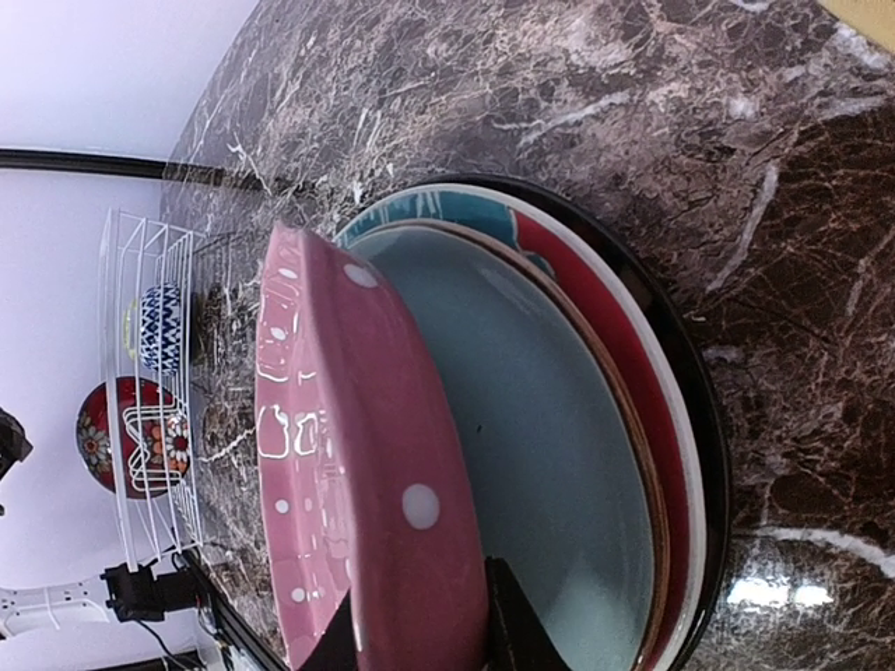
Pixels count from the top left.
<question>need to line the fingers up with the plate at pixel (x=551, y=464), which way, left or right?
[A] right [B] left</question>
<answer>[A]</answer>
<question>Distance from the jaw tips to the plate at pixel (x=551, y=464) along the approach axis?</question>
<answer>0.016 metres</answer>
